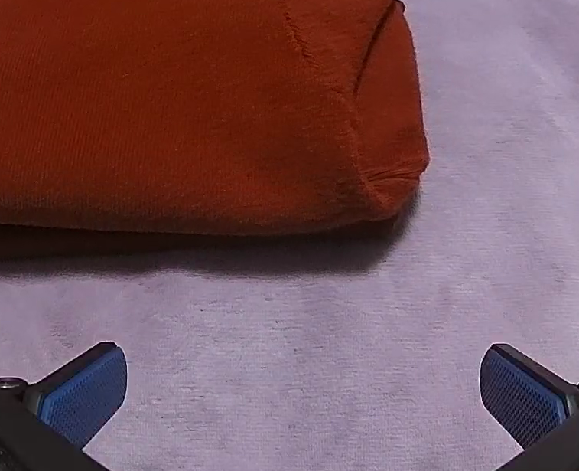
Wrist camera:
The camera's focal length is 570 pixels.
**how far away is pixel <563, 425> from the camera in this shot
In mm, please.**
That's 75 mm.

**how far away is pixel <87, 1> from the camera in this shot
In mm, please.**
That's 253 mm.

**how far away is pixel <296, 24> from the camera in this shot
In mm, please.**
That's 242 mm.

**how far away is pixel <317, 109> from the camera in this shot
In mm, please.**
That's 218 mm.

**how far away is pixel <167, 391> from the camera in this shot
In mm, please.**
That's 214 mm.

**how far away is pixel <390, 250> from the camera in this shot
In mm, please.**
That's 243 mm.

